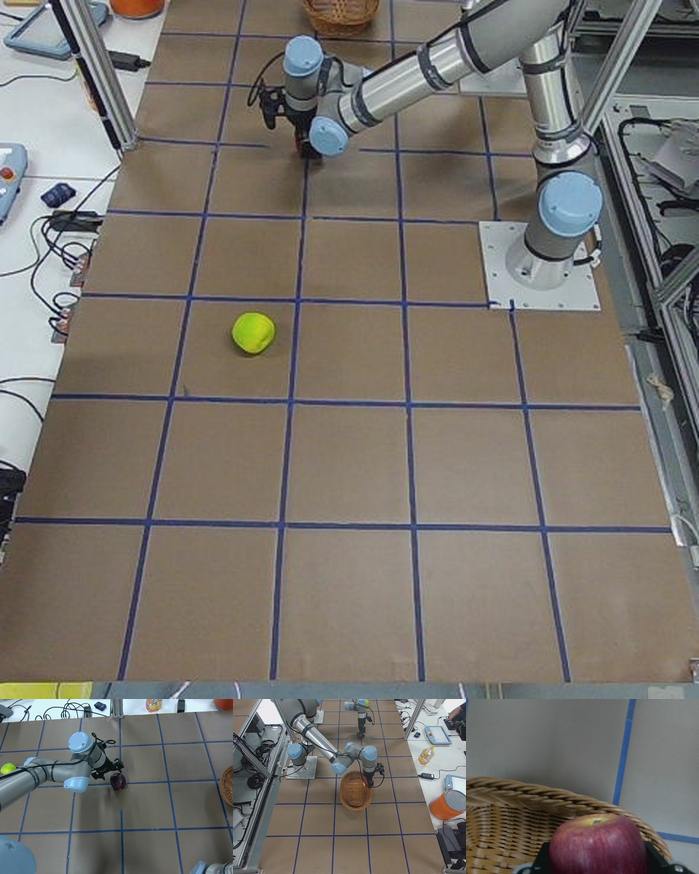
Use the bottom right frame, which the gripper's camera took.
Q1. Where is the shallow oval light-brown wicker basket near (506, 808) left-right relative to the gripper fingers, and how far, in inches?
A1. 4.4 in left.

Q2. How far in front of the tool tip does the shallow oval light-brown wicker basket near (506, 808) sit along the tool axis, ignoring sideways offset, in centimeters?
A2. About 6.1 cm.

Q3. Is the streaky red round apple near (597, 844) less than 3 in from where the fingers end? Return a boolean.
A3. True

